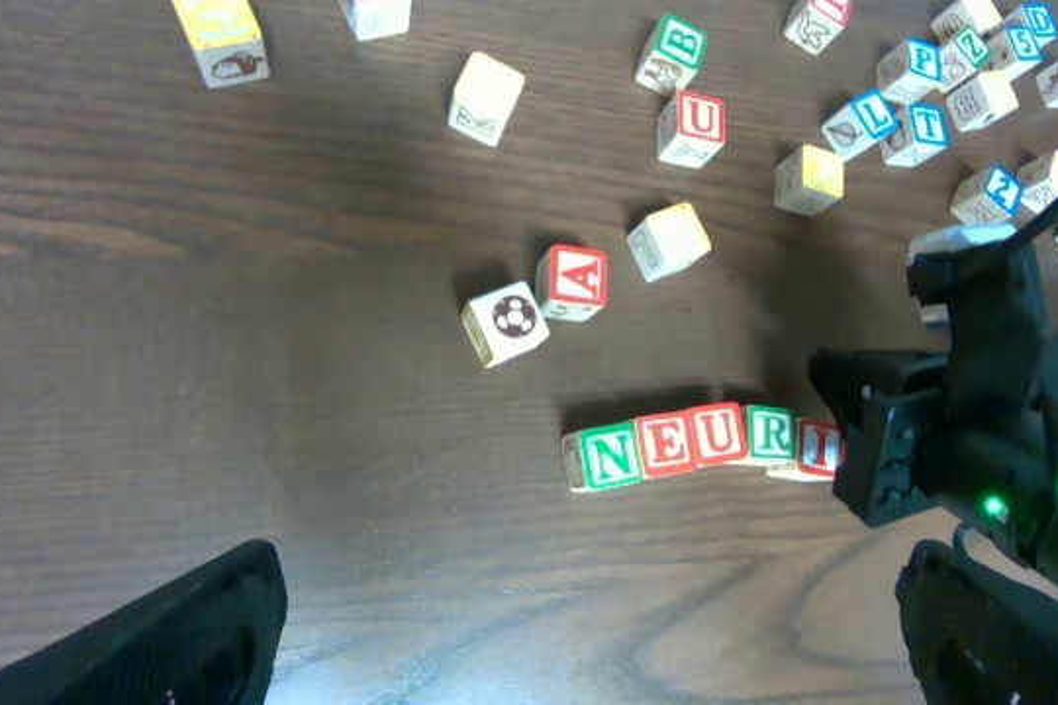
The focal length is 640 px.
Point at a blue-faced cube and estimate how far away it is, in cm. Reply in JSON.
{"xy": [863, 124], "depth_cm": 41.2}
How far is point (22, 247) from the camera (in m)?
0.270
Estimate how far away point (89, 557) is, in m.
0.254
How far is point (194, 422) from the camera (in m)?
0.277
